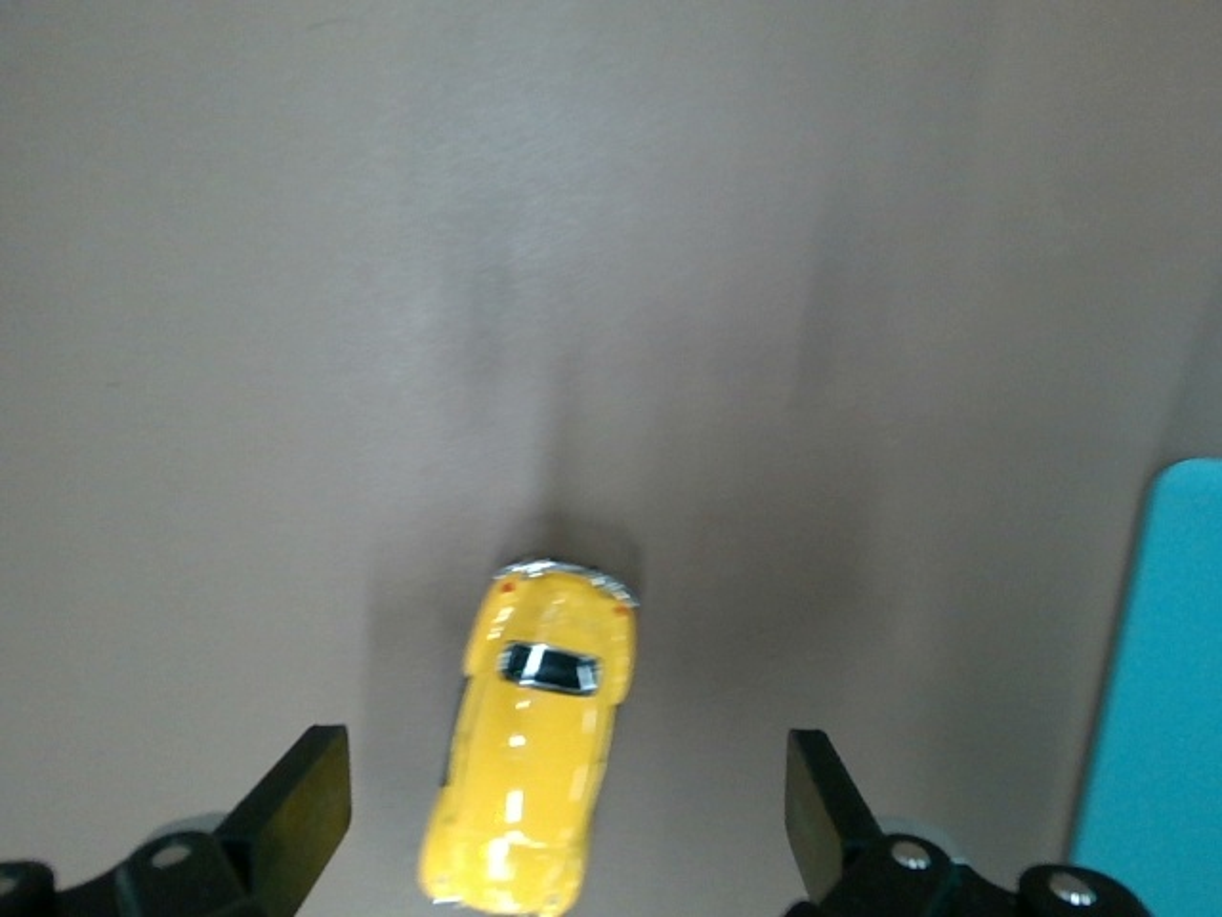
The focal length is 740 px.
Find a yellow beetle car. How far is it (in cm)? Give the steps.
Position in the image: (548, 660)
Edges: (457, 722), (606, 755)
Apparent span = √((606 − 457)² + (755 − 722)²) = 153 px
True span ≈ 4.2 cm
Depth = focal length × true span ÷ apparent span = 740 × 4.2 ÷ 153 = 20.3 cm
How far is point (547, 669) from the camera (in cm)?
19.7
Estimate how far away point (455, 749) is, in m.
0.207
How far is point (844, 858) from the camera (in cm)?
11.1
